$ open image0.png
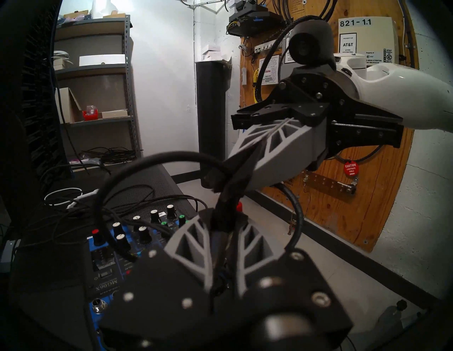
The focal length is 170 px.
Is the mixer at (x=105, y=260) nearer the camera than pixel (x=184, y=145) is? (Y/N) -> Y
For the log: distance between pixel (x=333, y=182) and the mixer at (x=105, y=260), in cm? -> 105 centimetres
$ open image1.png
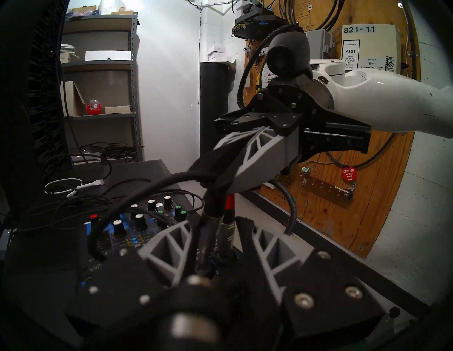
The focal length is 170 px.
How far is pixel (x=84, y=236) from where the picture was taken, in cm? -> 19 centimetres
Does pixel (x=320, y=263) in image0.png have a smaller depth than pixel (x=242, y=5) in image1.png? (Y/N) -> Y
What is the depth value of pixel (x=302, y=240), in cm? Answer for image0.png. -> 112 centimetres
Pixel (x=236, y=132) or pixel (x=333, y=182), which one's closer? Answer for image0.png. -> Pixel (x=333, y=182)
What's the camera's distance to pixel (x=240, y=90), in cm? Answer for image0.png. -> 142 centimetres
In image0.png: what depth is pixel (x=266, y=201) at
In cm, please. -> 146 centimetres
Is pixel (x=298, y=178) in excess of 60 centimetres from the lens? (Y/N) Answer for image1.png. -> Y
